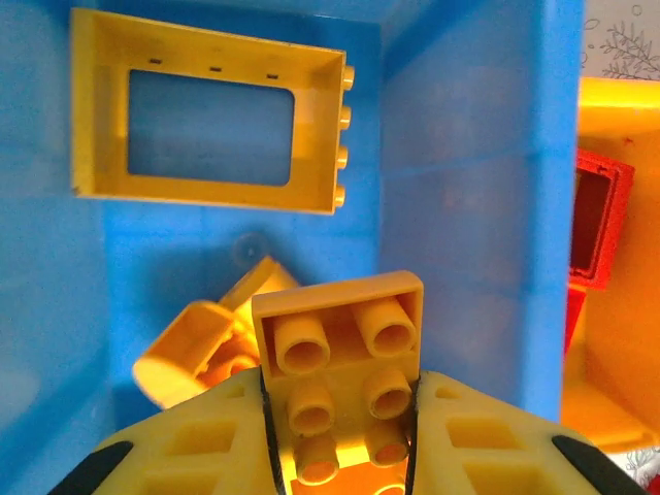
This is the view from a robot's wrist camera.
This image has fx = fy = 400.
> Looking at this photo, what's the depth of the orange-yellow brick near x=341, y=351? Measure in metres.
approximately 0.077 m
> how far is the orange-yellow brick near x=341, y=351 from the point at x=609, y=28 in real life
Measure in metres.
approximately 0.254 m
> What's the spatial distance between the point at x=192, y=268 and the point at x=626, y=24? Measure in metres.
approximately 0.270 m
